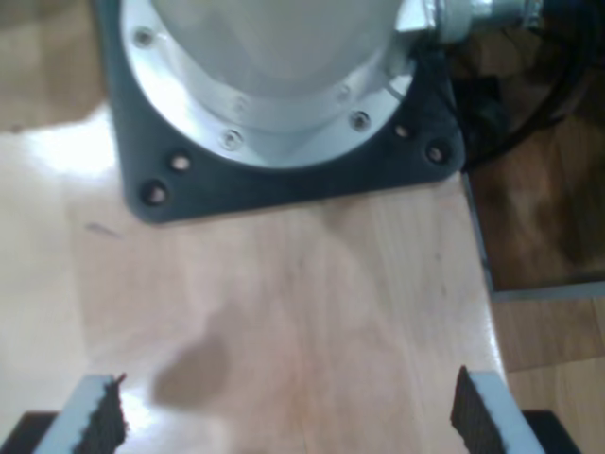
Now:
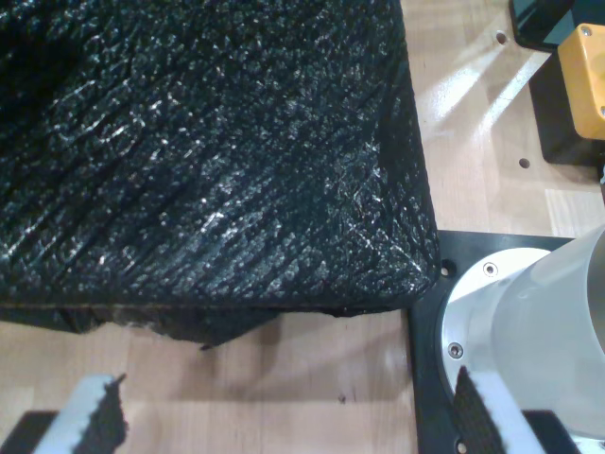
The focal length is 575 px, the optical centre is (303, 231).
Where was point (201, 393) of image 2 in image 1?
out of view
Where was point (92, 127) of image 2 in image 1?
out of view
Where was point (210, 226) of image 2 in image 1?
out of view
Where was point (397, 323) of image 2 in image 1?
[89, 27]
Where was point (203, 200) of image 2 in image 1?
out of view
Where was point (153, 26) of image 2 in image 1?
out of view
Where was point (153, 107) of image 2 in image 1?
out of view
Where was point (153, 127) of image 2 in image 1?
out of view
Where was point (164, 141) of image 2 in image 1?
out of view
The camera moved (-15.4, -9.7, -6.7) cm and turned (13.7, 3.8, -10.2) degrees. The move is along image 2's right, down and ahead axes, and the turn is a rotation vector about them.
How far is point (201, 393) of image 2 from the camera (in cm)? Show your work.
In image 1: out of view, so can't triangulate
Depth by eye ≈ 30.1 cm
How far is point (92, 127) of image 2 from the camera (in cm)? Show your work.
In image 1: out of view, so can't triangulate
Depth by eye ≈ 22.8 cm
